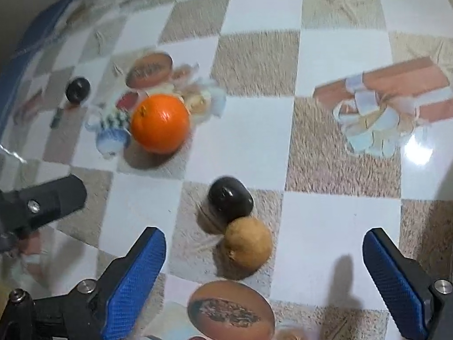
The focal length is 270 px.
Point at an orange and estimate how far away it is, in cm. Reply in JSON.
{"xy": [160, 130], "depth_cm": 15.5}
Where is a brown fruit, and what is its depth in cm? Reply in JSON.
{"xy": [248, 242], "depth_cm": 12.5}
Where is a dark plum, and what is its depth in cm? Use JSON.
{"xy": [229, 197], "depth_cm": 13.5}
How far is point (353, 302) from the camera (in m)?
0.122
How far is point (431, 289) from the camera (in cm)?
6.5
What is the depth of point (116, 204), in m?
0.179
